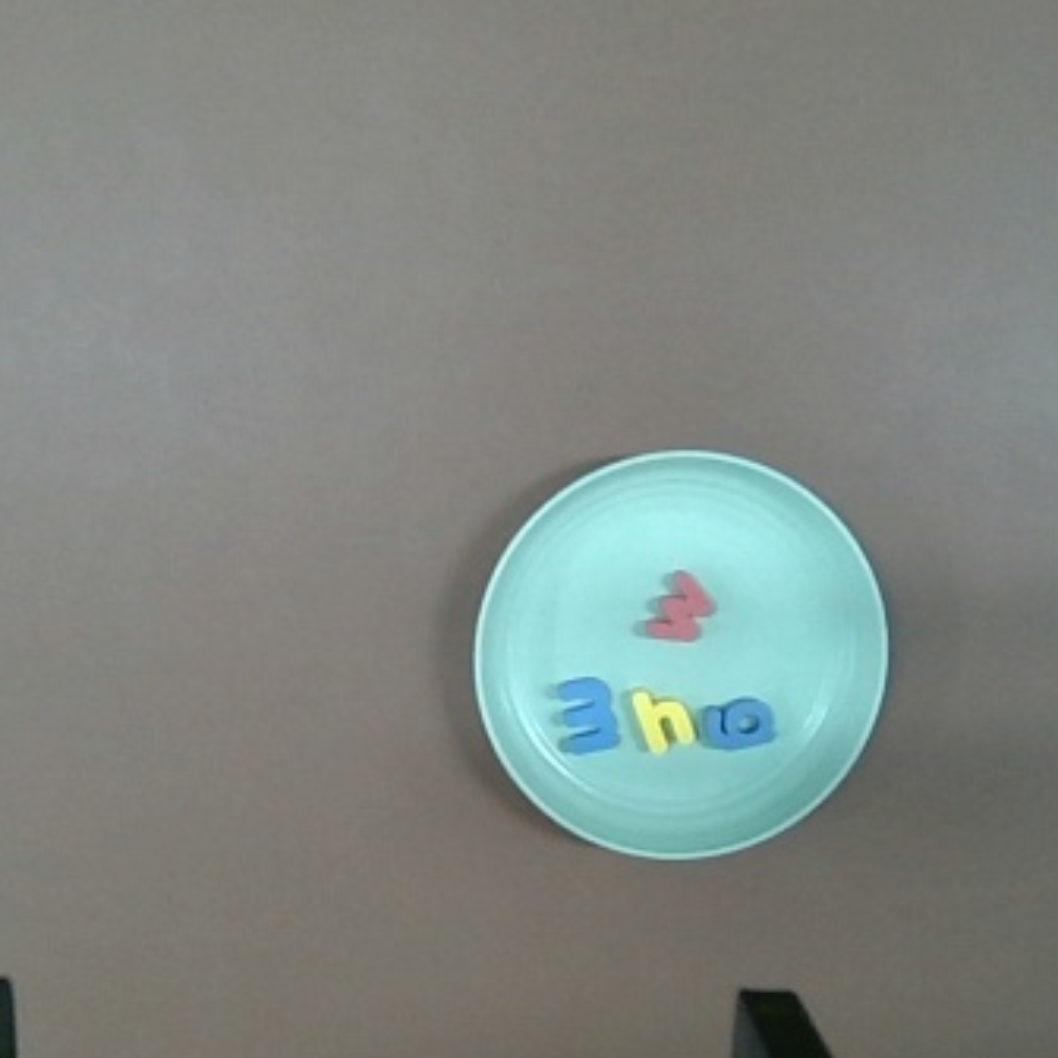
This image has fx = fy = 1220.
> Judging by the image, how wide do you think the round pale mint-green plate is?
0.197m
